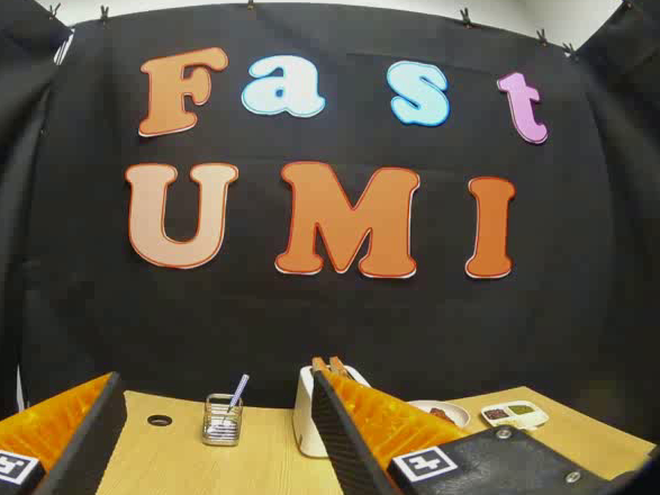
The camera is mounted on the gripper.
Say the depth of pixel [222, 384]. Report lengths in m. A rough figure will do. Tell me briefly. About 0.84 meters from the camera.
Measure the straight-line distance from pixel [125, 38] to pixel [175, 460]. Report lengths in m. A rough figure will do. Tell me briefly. Best guess: 1.36 meters.
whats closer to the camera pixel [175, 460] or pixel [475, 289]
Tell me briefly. Pixel [175, 460].
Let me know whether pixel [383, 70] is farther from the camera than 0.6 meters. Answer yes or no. yes
